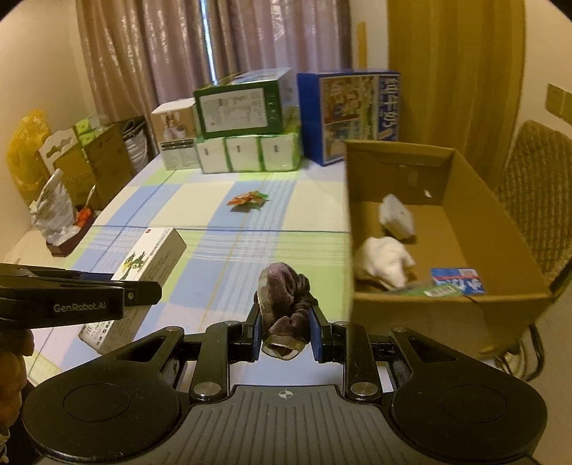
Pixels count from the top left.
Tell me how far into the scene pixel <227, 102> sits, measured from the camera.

52.9 centimeters

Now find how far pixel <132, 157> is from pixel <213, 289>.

147.8 centimeters

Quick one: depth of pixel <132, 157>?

141.7 centimeters

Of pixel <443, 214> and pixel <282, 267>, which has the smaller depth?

pixel <282, 267>

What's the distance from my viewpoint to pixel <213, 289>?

38.7 centimeters

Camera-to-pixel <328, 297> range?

36.0 centimeters

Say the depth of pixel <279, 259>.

42.2 centimeters

